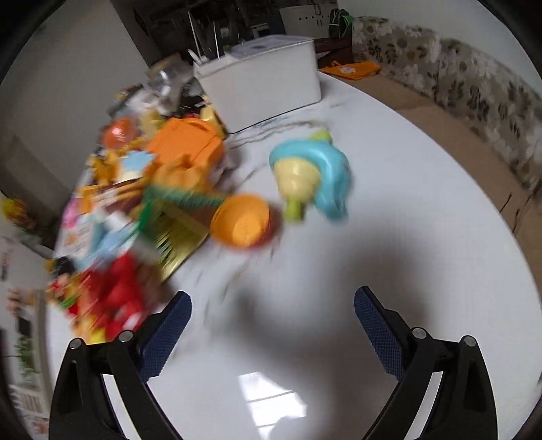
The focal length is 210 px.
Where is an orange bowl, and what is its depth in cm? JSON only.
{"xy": [242, 220], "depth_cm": 16.3}
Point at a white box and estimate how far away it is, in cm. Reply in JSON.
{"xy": [264, 81], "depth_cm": 21.8}
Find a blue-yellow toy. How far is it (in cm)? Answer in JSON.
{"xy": [312, 176], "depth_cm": 15.1}
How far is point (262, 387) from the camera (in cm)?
12.3
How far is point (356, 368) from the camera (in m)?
0.114
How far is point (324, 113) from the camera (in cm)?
25.4
